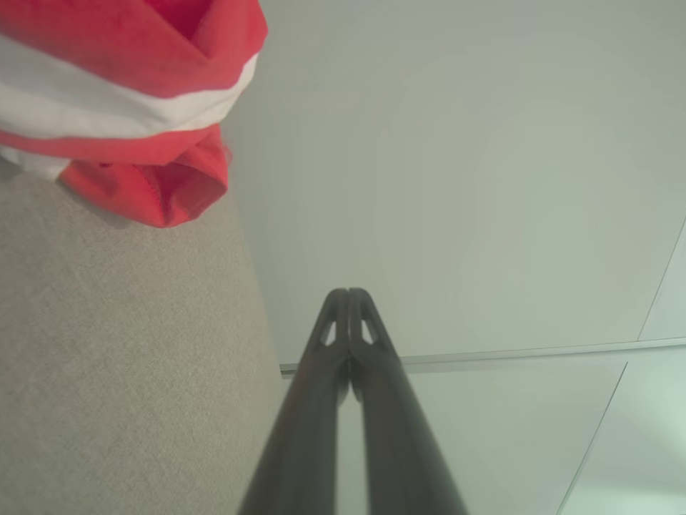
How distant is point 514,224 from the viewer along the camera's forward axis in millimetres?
737

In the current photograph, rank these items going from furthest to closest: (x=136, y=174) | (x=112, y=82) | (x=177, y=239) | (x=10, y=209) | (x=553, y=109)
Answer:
(x=553, y=109), (x=177, y=239), (x=136, y=174), (x=10, y=209), (x=112, y=82)

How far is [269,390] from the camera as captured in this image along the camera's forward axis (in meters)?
0.49

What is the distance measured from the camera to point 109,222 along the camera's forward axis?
0.21 m

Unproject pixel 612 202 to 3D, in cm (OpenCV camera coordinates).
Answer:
(54.9, -11.3, 69.8)

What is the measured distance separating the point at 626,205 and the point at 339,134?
0.60 m

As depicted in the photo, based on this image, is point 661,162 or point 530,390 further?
point 530,390

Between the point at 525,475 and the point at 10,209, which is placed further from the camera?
the point at 525,475

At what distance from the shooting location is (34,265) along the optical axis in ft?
0.51

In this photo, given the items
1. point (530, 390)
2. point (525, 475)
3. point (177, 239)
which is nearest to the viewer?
point (177, 239)

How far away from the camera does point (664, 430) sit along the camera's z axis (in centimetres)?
100.1

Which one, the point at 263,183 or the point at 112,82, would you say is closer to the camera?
the point at 112,82

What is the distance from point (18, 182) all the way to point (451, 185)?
67.2cm

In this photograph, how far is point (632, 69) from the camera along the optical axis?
23.44 inches

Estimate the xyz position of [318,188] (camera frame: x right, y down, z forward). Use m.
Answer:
(-0.050, -0.137, 0.715)

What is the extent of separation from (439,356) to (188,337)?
2.454ft

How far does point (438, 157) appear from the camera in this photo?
685 mm

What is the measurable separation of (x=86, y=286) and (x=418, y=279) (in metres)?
0.69

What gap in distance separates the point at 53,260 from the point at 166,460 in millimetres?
153

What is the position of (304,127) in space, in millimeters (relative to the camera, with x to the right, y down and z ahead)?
(-71, -239, 664)

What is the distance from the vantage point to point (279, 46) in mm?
604

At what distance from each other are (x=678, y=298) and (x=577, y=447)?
1.829ft

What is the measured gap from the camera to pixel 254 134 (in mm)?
667
